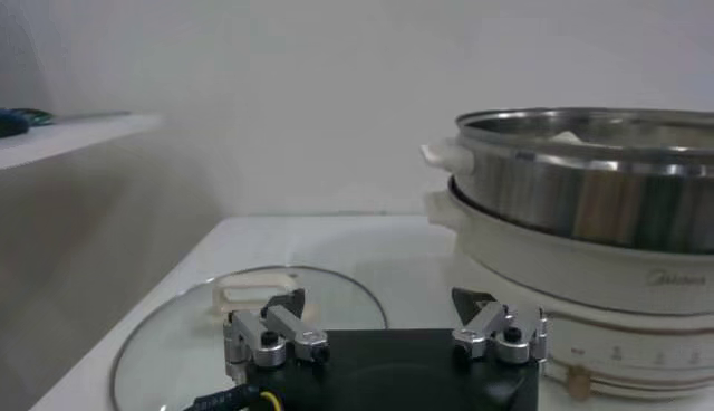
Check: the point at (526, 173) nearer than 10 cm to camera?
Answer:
Nope
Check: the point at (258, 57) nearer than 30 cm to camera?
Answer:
Nope
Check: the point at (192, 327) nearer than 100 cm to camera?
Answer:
Yep
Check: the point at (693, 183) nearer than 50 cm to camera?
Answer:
Yep
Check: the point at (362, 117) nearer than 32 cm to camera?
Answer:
Nope
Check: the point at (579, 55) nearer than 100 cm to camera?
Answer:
Yep
